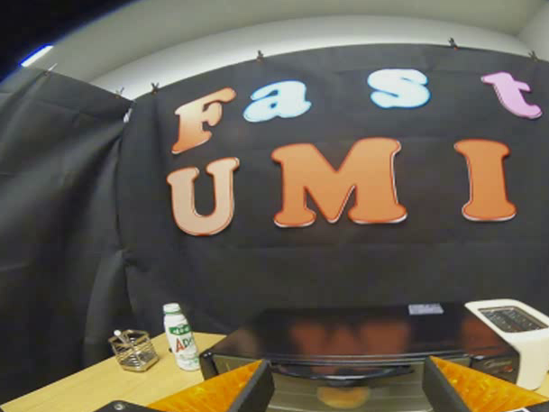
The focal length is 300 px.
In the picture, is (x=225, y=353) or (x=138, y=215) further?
(x=138, y=215)

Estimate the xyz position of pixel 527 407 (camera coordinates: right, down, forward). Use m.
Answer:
(0.077, 0.071, 0.044)

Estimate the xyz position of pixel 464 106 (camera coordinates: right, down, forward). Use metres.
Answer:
(0.544, -0.389, 0.729)

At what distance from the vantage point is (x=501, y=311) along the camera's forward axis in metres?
0.362

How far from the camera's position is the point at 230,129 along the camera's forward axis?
0.996 meters

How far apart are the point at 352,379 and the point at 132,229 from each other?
1082mm

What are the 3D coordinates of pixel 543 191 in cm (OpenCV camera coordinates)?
(76.6, -10.1, 60.4)

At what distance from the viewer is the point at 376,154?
798mm

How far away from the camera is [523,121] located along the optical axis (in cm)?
65.1

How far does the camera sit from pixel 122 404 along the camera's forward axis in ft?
0.245

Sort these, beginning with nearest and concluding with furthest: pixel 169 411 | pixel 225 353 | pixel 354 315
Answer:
pixel 169 411 < pixel 225 353 < pixel 354 315

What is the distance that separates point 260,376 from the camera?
120 millimetres

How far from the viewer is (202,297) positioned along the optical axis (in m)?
0.953

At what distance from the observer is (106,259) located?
1.006m

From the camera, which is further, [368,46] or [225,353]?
[368,46]

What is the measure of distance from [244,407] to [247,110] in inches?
40.06

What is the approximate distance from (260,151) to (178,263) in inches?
20.44

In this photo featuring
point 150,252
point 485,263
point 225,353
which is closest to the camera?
point 225,353

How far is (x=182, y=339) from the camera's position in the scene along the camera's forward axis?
1.735 feet

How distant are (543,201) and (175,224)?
47.83 inches

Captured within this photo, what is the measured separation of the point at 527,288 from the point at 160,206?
1.266 metres

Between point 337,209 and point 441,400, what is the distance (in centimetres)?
74.8

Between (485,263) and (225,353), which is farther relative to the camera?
(485,263)
